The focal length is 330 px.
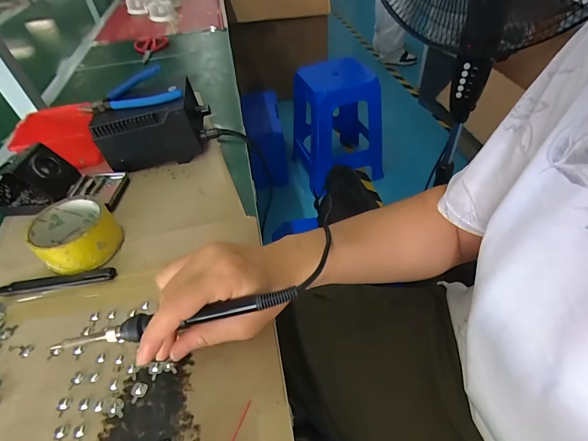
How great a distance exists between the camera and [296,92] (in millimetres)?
1507

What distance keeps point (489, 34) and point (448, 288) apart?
0.466 m

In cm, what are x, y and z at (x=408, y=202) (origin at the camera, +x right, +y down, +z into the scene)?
(13.7, -2.2, 39.1)

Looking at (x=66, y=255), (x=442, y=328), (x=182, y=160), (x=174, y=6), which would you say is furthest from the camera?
(x=174, y=6)

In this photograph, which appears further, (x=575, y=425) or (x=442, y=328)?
(x=442, y=328)

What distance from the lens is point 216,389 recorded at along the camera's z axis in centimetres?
28.0

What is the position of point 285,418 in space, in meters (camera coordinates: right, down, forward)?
(-0.006, 0.159, 0.263)

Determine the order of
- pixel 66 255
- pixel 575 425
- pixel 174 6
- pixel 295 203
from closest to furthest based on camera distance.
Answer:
1. pixel 575 425
2. pixel 66 255
3. pixel 174 6
4. pixel 295 203

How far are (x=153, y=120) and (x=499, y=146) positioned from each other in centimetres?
42.0

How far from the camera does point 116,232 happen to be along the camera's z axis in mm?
394

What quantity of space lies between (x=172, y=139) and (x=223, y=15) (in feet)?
3.402

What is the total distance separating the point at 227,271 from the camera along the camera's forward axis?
256 mm

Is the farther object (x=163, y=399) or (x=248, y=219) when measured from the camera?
(x=248, y=219)

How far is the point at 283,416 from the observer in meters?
0.264

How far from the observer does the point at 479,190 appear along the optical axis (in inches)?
12.22

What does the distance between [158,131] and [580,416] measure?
541 millimetres

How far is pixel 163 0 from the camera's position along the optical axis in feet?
3.819

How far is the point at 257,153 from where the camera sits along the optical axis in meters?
0.558

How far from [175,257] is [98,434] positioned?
0.571 feet

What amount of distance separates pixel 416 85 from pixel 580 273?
7.957ft

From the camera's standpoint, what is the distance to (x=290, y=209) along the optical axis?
1.647m

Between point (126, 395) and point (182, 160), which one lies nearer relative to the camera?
point (126, 395)

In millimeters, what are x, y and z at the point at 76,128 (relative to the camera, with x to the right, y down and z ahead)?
(-312, -132, 469)
